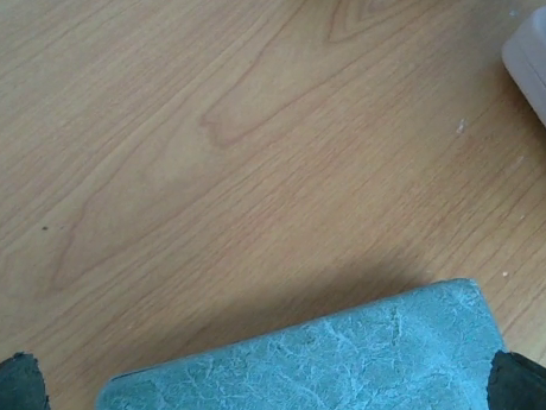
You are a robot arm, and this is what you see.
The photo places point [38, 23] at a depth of 26 centimetres.
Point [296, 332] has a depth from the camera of 18 centimetres.
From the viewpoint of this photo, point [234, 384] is 17 centimetres away.
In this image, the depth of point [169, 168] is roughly 24 centimetres.
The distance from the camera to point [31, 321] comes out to 21 centimetres.
